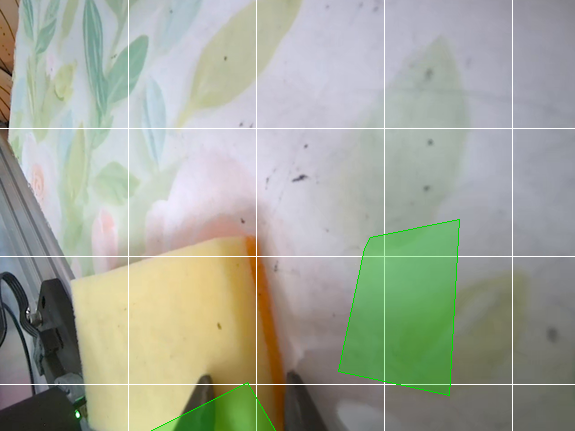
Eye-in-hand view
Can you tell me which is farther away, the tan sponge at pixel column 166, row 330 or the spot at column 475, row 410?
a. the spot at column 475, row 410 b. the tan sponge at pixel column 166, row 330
b
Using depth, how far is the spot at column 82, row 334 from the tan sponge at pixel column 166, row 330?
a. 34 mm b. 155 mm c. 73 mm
c
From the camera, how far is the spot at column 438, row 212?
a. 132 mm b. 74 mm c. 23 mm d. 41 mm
b
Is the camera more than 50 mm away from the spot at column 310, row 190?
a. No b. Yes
b
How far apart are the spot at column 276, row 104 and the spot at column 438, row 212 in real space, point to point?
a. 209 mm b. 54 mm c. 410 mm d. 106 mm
b
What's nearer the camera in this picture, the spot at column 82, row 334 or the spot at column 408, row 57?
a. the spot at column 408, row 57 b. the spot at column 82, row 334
a
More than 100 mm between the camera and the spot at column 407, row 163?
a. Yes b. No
b
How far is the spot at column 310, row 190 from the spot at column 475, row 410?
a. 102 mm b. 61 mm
b
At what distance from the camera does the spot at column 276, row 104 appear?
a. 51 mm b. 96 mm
b
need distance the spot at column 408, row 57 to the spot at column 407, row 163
23 mm
